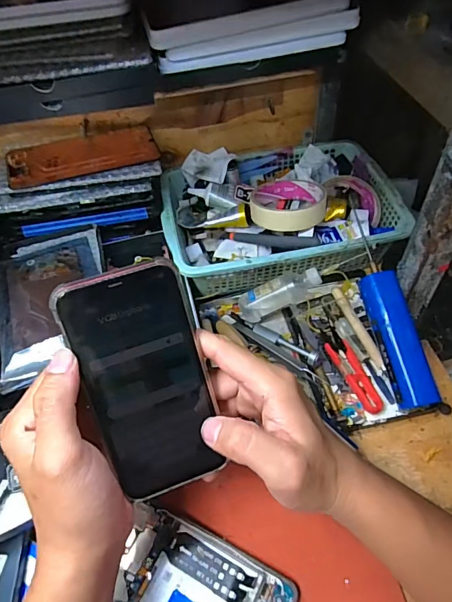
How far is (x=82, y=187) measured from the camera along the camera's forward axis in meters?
0.443

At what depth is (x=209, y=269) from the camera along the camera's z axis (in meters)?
0.437

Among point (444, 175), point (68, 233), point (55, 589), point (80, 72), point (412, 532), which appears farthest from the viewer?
point (68, 233)

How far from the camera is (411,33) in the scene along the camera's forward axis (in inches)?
14.92

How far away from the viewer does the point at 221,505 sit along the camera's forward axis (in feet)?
1.163

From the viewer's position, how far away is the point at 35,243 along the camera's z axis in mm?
469

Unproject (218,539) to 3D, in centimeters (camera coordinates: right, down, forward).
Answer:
(-0.6, 19.2, 33.6)

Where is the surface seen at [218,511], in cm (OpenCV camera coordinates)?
(-0.6, 17.8, 35.1)

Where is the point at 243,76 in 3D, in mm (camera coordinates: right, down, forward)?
(17, -219, 406)

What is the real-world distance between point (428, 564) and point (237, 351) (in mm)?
175

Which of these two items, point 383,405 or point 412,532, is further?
point 383,405

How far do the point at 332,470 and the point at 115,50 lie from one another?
1.195 feet

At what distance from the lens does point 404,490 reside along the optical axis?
0.282 m

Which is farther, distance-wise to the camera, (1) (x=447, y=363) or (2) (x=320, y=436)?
(1) (x=447, y=363)

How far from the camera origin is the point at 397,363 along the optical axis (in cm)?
38.7

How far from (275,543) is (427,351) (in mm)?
245

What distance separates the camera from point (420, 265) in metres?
0.371

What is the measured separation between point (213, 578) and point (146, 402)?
0.157m

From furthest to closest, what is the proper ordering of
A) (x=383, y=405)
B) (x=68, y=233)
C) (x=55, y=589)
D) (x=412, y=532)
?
(x=68, y=233) → (x=383, y=405) → (x=412, y=532) → (x=55, y=589)

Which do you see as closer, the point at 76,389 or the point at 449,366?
the point at 76,389

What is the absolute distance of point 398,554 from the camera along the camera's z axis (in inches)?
10.30

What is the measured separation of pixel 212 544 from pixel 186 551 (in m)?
0.021

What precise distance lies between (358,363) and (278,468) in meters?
0.223
